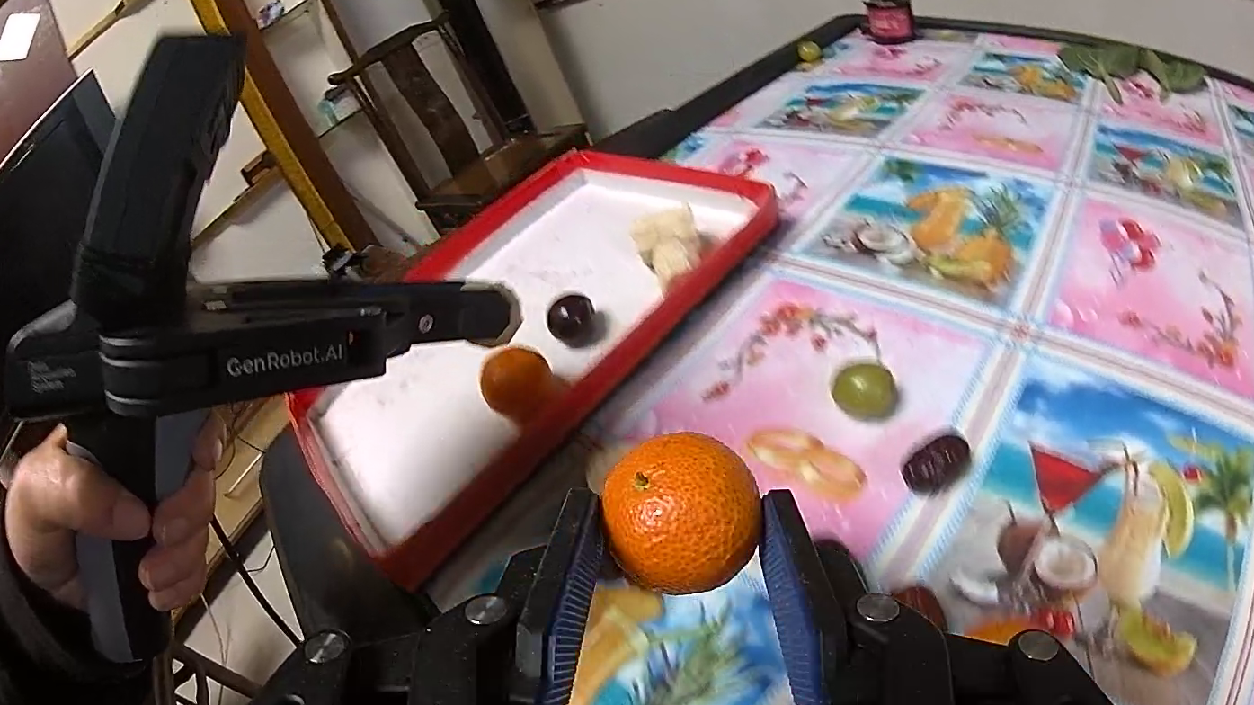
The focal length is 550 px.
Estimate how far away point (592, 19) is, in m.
1.74
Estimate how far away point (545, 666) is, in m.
0.07
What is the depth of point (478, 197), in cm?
141.0
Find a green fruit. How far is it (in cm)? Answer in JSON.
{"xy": [863, 387], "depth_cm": 21.1}
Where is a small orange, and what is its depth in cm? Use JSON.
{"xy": [514, 379], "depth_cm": 25.7}
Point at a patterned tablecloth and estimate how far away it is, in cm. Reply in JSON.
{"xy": [1113, 299], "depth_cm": 21.4}
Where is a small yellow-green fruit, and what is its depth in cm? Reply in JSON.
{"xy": [808, 50], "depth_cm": 56.0}
